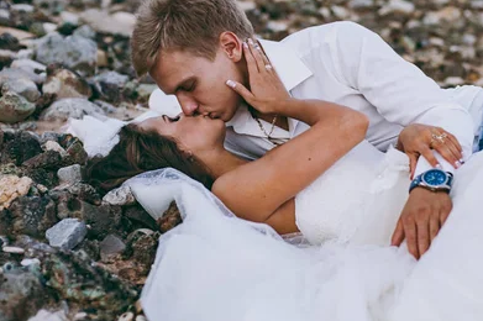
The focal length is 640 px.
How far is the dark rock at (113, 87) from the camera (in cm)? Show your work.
Edges: (92, 79), (123, 92)
True size ≈ 21.2 cm
Size in the image = sqrt((123 - 92)^2 + (92 - 79)^2) = 34 px
Depth = focal length * true size / size in the image = 640 * 21.2 / 34 = 399.1 cm
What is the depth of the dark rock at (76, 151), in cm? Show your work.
Edges: (76, 138), (76, 163)
True size ≈ 12.2 cm
Size in the image = 163 - 138 = 25 px
Depth = focal length * true size / size in the image = 640 * 12.2 / 25 = 312.3 cm
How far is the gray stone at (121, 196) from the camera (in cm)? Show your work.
Edges: (102, 199), (135, 199)
True size ≈ 14.4 cm
Size in the image = 135 - 102 = 33 px
Depth = focal length * true size / size in the image = 640 * 14.4 / 33 = 279.3 cm
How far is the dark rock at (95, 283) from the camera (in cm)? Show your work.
Edges: (44, 258), (126, 308)
True size ≈ 33.5 cm
Size in the image = sqrt((126 - 44)^2 + (308 - 258)^2) = 96 px
Depth = focal length * true size / size in the image = 640 * 33.5 / 96 = 223.3 cm
